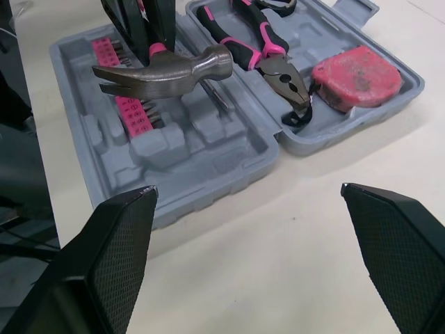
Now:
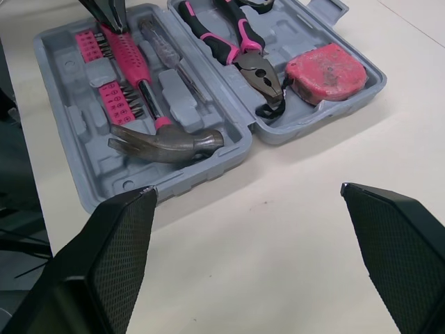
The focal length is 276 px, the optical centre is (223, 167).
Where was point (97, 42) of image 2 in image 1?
[114, 49]
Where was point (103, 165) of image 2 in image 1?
[119, 178]
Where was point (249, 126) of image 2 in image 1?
[275, 136]
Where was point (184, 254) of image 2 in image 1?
[207, 276]
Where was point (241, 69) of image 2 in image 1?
[264, 74]
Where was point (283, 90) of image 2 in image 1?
[310, 96]
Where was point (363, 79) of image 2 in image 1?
[398, 84]
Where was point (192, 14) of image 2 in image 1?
[211, 18]
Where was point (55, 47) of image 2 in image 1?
[72, 55]
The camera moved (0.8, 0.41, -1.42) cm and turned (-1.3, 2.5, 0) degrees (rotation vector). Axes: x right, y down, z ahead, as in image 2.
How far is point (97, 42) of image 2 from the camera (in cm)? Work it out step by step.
Same point in image 1: (114, 49)
Lens distortion: small
Corrected for the turn = (114, 49) rotated by (1.3, -2.5, 0) degrees = (99, 39)
Parallax in y = 39 - 42 = -3 px, too small to triangulate
Depth by eye ~ 25.1 cm
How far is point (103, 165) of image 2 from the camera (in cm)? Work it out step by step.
Same point in image 1: (119, 178)
Lens distortion: small
Corrected for the turn = (119, 178) rotated by (1.3, -2.5, 0) degrees = (105, 172)
Parallax in y = 172 - 165 = 7 px, too small to triangulate
Depth by eye ~ 19.3 cm
